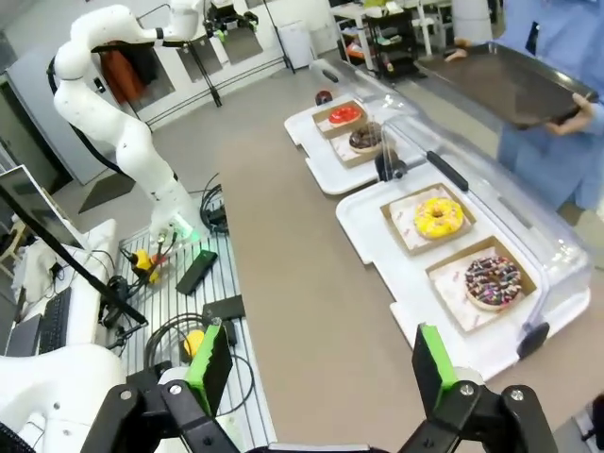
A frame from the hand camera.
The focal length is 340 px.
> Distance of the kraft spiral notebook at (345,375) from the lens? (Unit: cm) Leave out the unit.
Kraft spiral notebook not found
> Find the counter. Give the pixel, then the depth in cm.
(302,283), 63.7 cm
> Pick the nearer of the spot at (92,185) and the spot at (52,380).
spot at (52,380)
